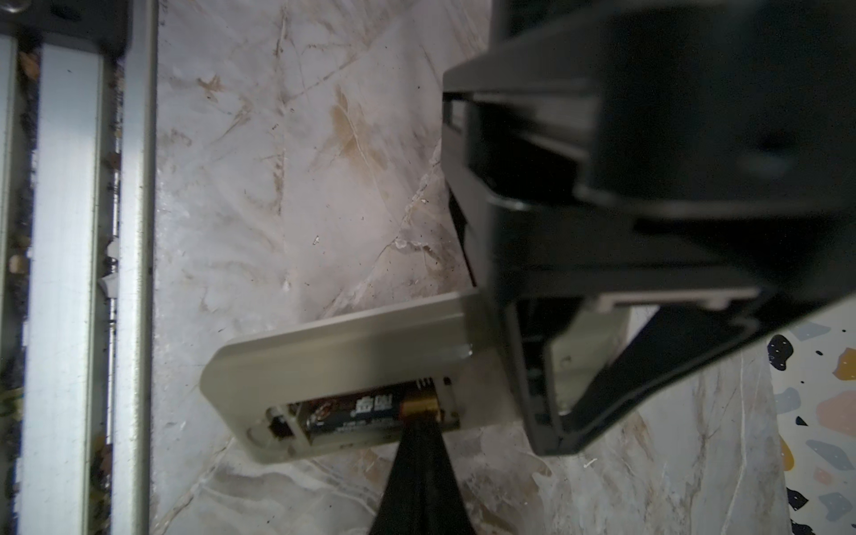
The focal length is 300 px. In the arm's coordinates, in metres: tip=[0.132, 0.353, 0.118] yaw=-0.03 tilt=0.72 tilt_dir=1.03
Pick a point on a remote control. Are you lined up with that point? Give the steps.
Remote control: at (334, 351)
Going straight down, the gripper lands at: (352, 374)
Offset right in the picture ~ -0.027 m
Offset up in the picture ~ 0.026 m
Picture right, in the arm's axes = (cos(yaw), sin(yaw)) = (cos(-0.03), sin(-0.03)) = (1.000, -0.030)
Picture up, in the arm's axes = (-sin(yaw), cos(yaw)) = (0.030, 1.000)
Move = offset right * picture right + offset up * picture up = -0.027 * (1.000, -0.030) + 0.026 * (0.030, 1.000) = (-0.026, 0.027) m
New position = tip + move = (0.132, 0.353) + (-0.026, 0.027) = (0.106, 0.380) m
Distance to move = sqrt((-0.026)**2 + 0.027**2) = 0.037 m
Lined up (within 0.02 m)? 0.037 >= 0.02, so no
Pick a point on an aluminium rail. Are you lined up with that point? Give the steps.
Aluminium rail: at (64, 278)
Going straight down, the gripper lands at: (352, 374)
Offset right in the picture ~ -0.136 m
Offset up in the picture ~ 0.051 m
Picture right, in the arm's axes = (cos(yaw), sin(yaw)) = (cos(-0.03), sin(-0.03)) = (1.000, -0.030)
Picture up, in the arm's axes = (-sin(yaw), cos(yaw)) = (0.030, 1.000)
Move = offset right * picture right + offset up * picture up = -0.136 * (1.000, -0.030) + 0.051 * (0.030, 1.000) = (-0.134, 0.055) m
New position = tip + move = (0.132, 0.353) + (-0.134, 0.055) = (-0.002, 0.408) m
Distance to move = sqrt((-0.134)**2 + 0.055**2) = 0.145 m
Lined up (within 0.02 m)? 0.145 >= 0.02, so no
